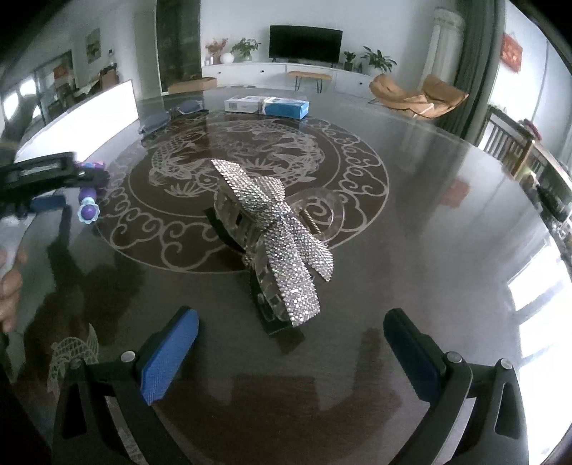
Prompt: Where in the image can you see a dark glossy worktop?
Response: (429, 200)

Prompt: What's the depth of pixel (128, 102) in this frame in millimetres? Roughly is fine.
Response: 302 millimeters

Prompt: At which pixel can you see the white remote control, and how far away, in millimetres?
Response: not in this picture

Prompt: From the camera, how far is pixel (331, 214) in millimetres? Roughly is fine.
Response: 170 millimeters

